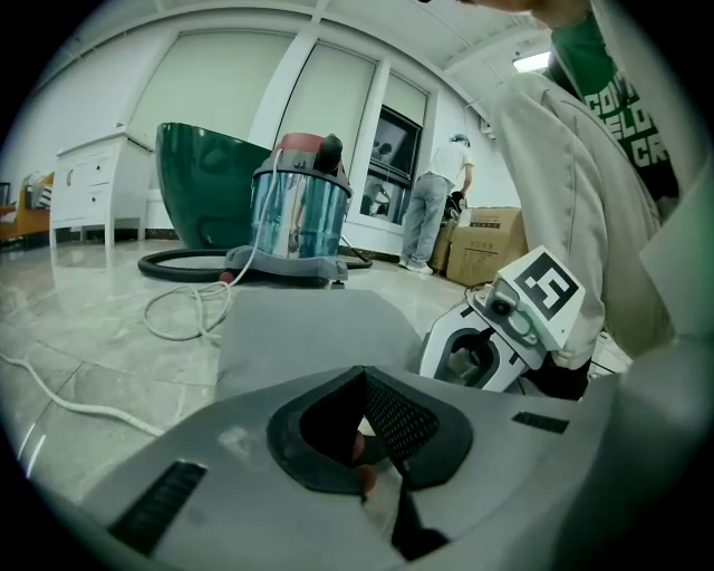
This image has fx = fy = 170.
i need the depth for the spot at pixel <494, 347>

Roughly 13.1cm

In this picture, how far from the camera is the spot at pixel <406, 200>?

Roughly 204.6cm

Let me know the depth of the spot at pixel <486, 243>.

Roughly 107.0cm

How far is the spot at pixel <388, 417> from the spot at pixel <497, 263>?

Roughly 135.5cm

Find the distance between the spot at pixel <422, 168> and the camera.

Roughly 179.8cm

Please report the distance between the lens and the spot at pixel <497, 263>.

Roughly 101.0cm

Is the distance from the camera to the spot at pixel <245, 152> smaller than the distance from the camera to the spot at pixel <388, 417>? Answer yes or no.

No

